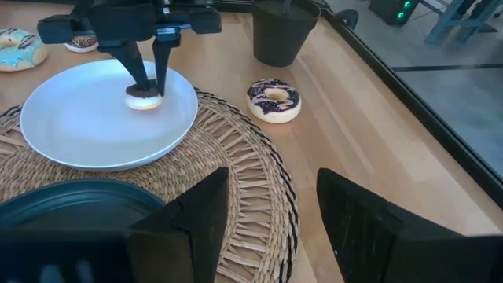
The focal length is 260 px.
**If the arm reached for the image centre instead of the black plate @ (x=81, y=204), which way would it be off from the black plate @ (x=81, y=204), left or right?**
right

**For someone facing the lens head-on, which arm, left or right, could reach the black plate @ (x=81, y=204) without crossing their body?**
right

